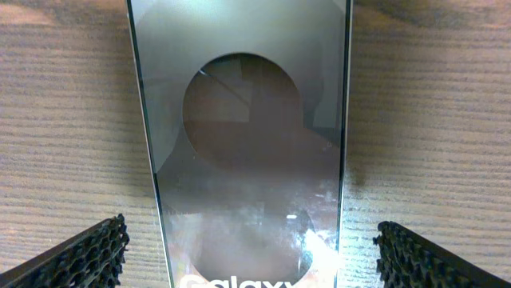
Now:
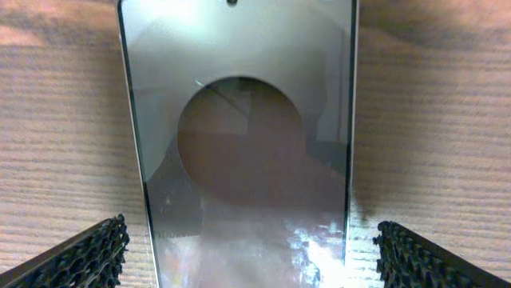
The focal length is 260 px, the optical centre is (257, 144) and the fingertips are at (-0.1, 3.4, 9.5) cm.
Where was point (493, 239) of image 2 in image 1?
[478, 209]
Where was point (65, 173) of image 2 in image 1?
[76, 148]
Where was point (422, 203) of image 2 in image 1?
[413, 175]
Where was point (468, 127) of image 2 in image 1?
[457, 102]
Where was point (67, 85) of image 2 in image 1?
[77, 63]
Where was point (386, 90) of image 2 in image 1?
[380, 67]
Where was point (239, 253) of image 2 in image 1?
[241, 222]
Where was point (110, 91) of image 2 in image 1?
[118, 69]
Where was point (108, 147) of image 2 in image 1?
[117, 123]
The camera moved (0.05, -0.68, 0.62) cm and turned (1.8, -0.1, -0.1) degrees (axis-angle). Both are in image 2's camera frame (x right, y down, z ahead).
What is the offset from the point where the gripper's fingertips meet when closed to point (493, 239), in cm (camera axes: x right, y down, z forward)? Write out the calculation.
Same point in image 1: (478, 209)
Lens distortion: small
With the camera's turn undone = (478, 209) rotated by (-1.8, 0.1, 0.1) degrees = (481, 218)
Parallax in y = 218 - 239 = -21 px
Pixels from centre = 218 - 144 = 74 px
Depth = (focal length × move down - pixels from centre × move ahead) / parallax = (260 × (-0.68) - 74 × 0.62) / (-21) = (-176.8 - 45.88) / (-21) = -222.68 / (-21) = 10.6 cm
Right of the camera = (x - centre x) × depth / focal length = (493 - 257) × 10.6 / 260 = 9.6 cm
Down from the camera = (y - centre y) × depth / focal length = (239 - 144) × 10.6 / 260 = 3.9 cm
Offset = (right, down, depth) - fingertips = (9.6, 3.9, 10.6) - (-0.1, 3.4, 9.5) = (9.7, 0.5, 1.1) cm
Between the fingers? no
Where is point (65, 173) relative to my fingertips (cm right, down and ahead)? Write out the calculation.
Same point in image 1: (76, 148)
Lens distortion: small
With the camera's turn undone = (76, 148) rotated by (-1.8, 0.1, 0.1) degrees = (76, 156)
Parallax in y = 156 - 173 = -17 px
Pixels from centre = 156 - 144 = 12 px
Depth = (focal length × move down - pixels from centre × move ahead) / parallax = (260 × (-0.68) - 12 × 0.62) / (-17) = (-176.8 - 7.44) / (-17) = -184.24 / (-17) = 10.8 cm
Right of the camera = (x - centre x) × depth / focal length = (65 - 257) × 10.8 / 260 = -8.0 cm
Down from the camera = (y - centre y) × depth / focal length = (173 - 144) × 10.8 / 260 = 1.2 cm
Offset = (right, down, depth) - fingertips = (-8.0, 1.2, 10.8) - (-0.1, 3.4, 9.5) = (-7.9, -2.2, 1.3) cm
Between the fingers? no
